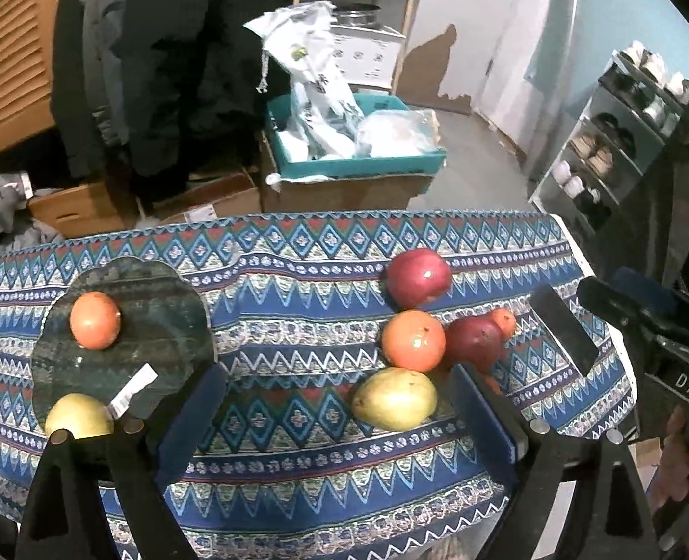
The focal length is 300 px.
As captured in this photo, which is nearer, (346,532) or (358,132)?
(346,532)

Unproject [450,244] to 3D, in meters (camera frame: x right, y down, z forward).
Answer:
(0.151, -0.051, 0.410)

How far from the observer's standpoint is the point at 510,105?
4.565ft

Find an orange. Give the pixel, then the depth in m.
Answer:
(94, 320), 0.232 m

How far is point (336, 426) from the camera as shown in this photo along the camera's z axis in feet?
0.834

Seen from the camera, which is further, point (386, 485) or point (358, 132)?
point (358, 132)

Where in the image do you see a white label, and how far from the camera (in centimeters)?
(134,389), 24.4 centimeters

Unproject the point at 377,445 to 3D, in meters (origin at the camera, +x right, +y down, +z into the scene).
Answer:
(0.033, 0.158, 0.256)

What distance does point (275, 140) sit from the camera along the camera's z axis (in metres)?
0.520

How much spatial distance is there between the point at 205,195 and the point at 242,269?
1.647 ft

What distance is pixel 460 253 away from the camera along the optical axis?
16.20 inches

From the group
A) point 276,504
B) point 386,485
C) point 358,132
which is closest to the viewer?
point 276,504

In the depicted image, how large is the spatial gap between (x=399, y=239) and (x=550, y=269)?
288mm

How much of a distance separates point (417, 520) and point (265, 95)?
730 millimetres

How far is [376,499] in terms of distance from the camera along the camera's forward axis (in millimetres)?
221

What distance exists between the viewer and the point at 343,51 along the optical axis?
1.913 feet

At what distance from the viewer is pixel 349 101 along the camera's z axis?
60.8 cm

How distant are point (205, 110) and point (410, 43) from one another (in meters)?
1.327

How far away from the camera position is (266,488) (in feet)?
0.649

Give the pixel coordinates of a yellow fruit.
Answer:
(77, 416)
